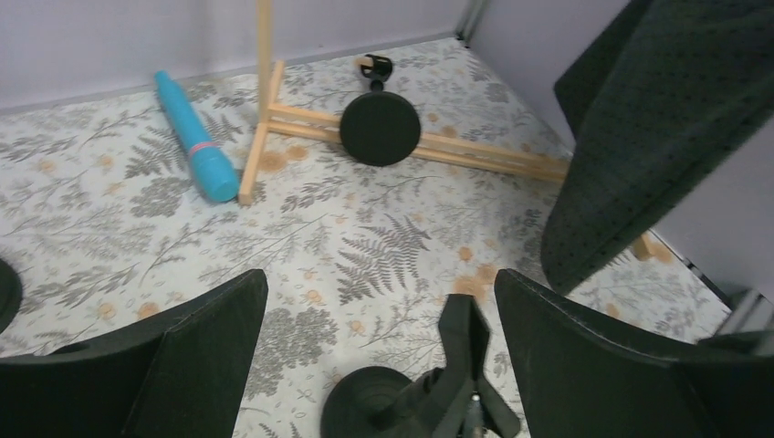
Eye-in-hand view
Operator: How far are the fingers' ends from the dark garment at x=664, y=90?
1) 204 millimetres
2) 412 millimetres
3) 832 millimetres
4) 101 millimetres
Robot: 2)
